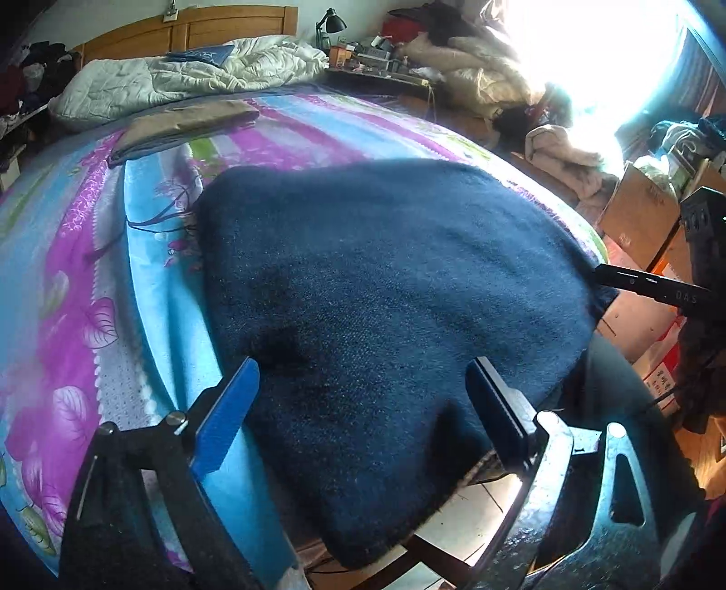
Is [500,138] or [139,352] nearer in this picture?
[139,352]

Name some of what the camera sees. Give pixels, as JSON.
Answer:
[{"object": "bed", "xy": [91, 253]}]

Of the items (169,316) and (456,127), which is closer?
(169,316)

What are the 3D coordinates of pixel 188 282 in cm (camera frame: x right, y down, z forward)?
(-12.7, -0.4, 18.2)

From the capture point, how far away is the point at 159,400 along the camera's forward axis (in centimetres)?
11.8

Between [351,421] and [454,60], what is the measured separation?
1.78 metres

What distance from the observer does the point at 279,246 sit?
0.623 feet

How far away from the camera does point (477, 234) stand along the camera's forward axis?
213mm

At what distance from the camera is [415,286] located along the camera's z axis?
16.6 cm

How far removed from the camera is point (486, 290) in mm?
168

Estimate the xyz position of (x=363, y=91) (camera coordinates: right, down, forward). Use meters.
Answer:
(0.032, -0.987, 1.153)

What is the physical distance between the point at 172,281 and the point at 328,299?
0.13 metres

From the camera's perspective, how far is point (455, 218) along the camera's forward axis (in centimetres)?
22.8

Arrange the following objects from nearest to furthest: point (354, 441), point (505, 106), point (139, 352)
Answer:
point (354, 441)
point (139, 352)
point (505, 106)

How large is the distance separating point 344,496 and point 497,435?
6.3 centimetres

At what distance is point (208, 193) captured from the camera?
240 mm

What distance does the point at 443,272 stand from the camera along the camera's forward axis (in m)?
0.18

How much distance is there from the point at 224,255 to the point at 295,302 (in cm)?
7.8
